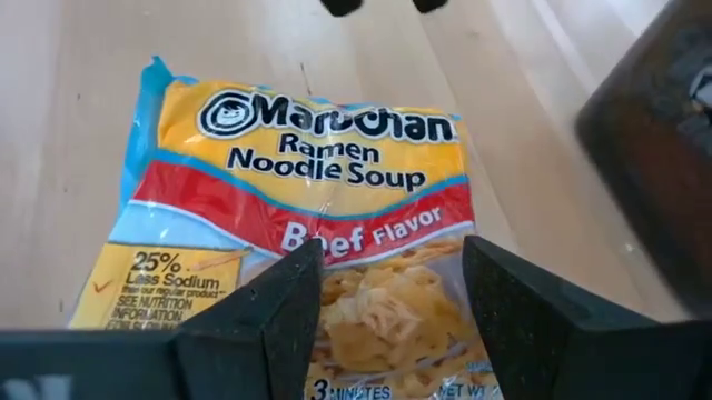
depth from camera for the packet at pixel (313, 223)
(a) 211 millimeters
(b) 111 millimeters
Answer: b
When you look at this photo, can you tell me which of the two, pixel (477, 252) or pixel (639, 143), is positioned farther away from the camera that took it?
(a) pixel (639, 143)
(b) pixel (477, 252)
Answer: a
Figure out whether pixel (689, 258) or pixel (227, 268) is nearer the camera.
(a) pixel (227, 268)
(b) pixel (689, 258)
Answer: a
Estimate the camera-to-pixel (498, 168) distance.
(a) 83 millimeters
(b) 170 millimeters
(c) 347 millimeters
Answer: b
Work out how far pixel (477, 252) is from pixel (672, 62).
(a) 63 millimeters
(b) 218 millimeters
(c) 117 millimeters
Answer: c
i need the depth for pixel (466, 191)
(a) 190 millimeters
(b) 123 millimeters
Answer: b
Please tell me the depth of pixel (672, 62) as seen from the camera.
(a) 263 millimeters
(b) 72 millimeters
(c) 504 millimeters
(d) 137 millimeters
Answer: d
